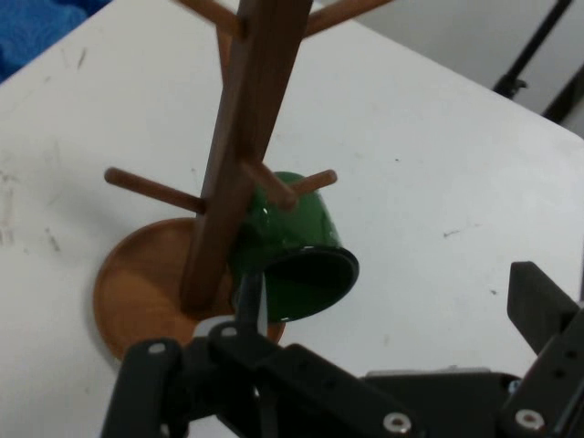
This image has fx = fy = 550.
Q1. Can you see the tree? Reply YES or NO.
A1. YES

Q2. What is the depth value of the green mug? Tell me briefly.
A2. It's about 33.6 cm away.

